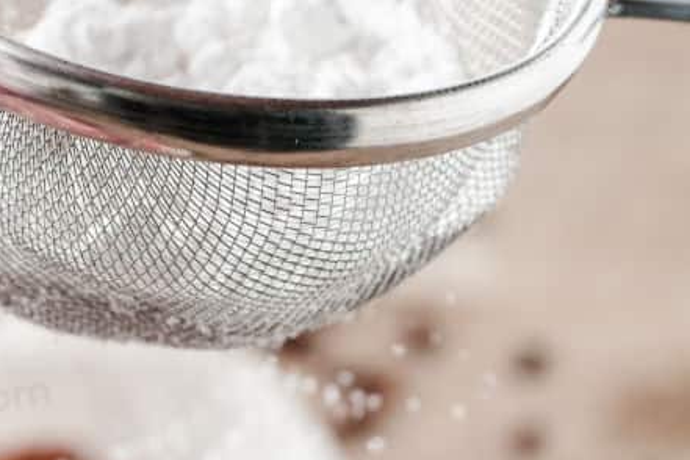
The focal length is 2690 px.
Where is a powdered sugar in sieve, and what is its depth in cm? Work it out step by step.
Pixel: (243, 30)
Edge pixels: (46, 13), (454, 52)
Size in the image = √((454 − 46)² + (52 − 13)²) = 410 px
Real size ≈ 4.1 cm
Distance from the camera = focal length × real size / size in the image = 2690 × 4.1 / 410 = 26.9 cm
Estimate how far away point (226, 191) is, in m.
0.268
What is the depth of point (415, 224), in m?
0.276
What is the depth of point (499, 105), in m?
0.254
